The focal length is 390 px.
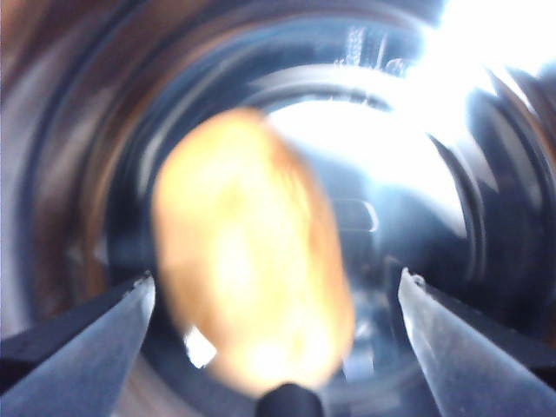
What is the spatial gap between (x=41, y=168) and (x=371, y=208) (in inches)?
5.31

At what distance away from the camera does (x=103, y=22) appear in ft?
0.43

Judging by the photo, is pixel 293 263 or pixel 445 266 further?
pixel 445 266

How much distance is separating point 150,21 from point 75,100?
0.04m

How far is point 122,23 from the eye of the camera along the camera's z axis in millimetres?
133

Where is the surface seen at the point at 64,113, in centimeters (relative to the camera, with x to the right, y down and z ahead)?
(-7.7, -3.3, 13.8)

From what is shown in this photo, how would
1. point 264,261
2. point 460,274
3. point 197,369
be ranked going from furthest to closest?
point 460,274 → point 197,369 → point 264,261

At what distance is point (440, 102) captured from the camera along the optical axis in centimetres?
17.5

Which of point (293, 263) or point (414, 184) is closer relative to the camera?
point (293, 263)

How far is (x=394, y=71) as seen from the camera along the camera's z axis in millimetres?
176

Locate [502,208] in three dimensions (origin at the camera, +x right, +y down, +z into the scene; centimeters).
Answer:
(9.5, 0.1, 17.1)

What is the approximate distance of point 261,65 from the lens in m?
0.17

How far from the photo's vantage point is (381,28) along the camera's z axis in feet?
0.53

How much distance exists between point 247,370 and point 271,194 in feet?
0.18

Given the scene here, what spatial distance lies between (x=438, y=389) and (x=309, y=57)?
0.14 meters

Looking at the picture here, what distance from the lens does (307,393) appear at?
5.81 inches

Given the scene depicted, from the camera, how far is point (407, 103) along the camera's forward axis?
18.2cm

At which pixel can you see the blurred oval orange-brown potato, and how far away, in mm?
[247, 252], 119 mm
